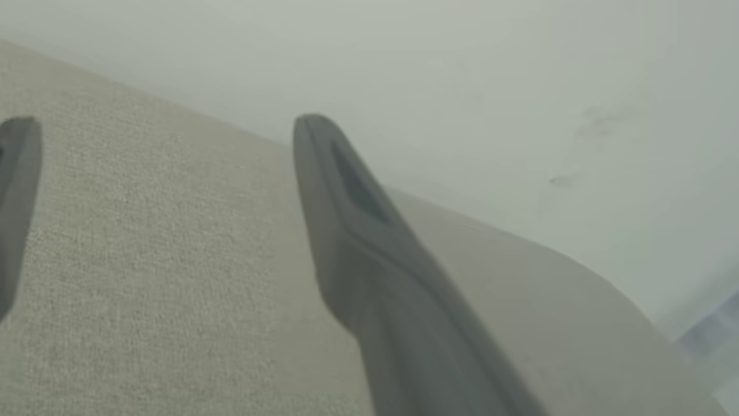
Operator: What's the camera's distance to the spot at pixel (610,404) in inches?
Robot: 20.8 inches.
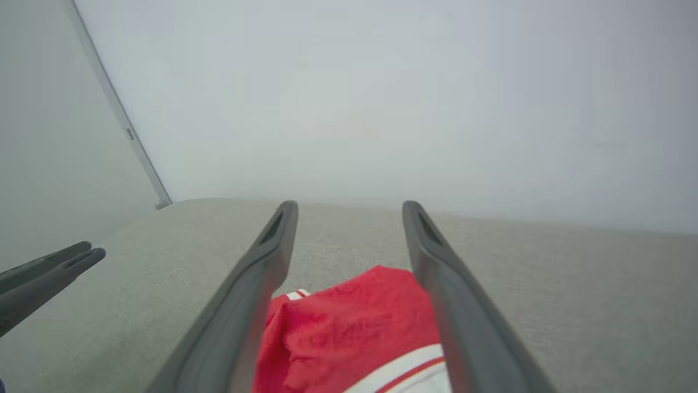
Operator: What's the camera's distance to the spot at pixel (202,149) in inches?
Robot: 31.9 inches.
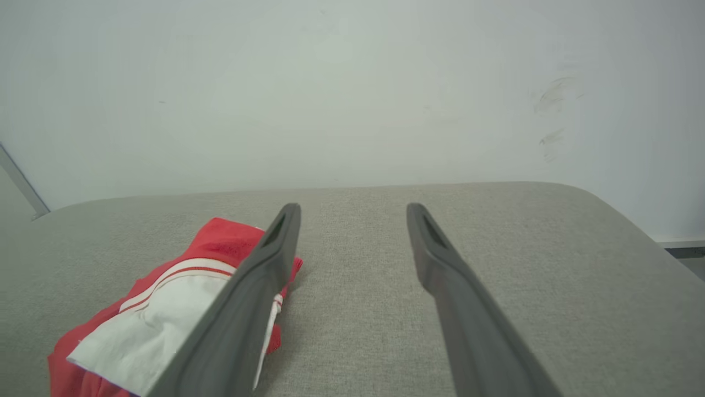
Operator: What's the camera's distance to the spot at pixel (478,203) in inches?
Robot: 16.1 inches.
